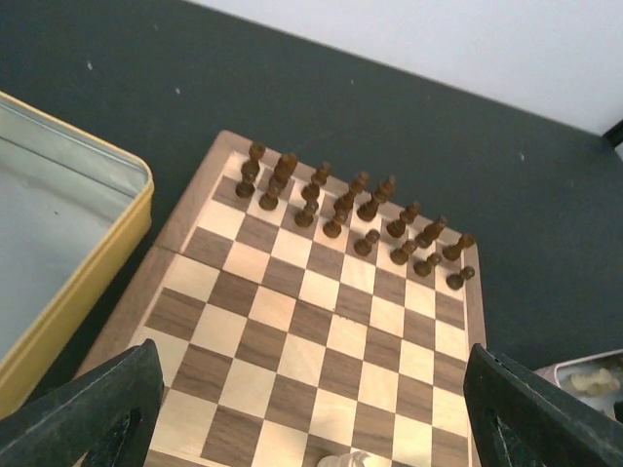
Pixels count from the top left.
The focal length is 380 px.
Query: Need depth of the surface at (68,370) from the camera. [centimeters] No need to be exact. Don't use digits.
Result: Twenty-four centimetres.
Query: Compute the norm of the vector from the surface at (92,217) to the surface at (314,123). [centimeters] No need to be exact. Don't use digits.
Result: Twenty-seven centimetres.
Query: How far away does the surface at (92,217) sit from the point where this was shot? [centimeters] No need to be exact. Don't use digits.
Result: Twenty-nine centimetres.
Query: What is the distance between the camera and the surface at (314,123)? [centimeters] No need to be exact. Don't use digits.
Result: Forty-six centimetres.
Query: camera to the surface at (340,150) distance pls
[centimeters] No need to be exact. Don't use digits.
Result: Forty-five centimetres.
